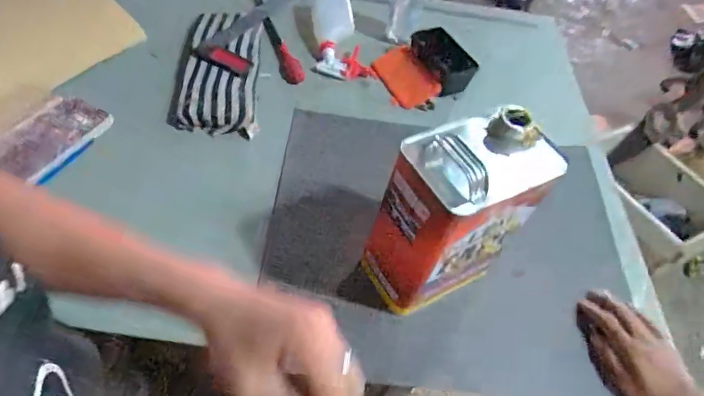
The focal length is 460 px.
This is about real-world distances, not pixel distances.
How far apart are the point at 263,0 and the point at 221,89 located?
1.235 feet

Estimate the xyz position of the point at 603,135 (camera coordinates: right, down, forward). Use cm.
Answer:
(101.9, -25.7, 194.6)

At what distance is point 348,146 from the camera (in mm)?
891

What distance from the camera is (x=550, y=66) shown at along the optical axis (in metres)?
1.172

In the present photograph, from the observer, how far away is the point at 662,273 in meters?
1.964

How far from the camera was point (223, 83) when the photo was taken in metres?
0.823

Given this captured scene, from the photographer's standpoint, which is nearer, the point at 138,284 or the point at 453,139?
the point at 138,284

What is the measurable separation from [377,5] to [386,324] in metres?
0.780

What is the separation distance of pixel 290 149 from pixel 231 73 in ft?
0.604

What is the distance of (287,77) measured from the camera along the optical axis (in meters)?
0.936

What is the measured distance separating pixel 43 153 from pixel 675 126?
2253 mm

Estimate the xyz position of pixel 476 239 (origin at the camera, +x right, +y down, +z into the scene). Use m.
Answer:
(0.137, 0.046, 0.524)

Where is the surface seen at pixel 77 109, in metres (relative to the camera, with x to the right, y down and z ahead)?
(-0.462, -0.149, 0.745)

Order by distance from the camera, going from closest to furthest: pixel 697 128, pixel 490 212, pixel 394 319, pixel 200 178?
pixel 490 212 < pixel 394 319 < pixel 200 178 < pixel 697 128

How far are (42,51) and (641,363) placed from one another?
4.259ft

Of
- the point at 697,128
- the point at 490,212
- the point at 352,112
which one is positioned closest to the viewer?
the point at 490,212

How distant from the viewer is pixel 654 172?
1915mm

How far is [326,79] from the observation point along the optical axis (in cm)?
92.2

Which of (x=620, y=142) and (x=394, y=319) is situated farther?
(x=620, y=142)

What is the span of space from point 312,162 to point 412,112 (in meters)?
0.217

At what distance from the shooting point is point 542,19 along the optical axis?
1.125 metres

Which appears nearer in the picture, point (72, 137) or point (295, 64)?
point (72, 137)

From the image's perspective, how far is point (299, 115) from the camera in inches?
34.76
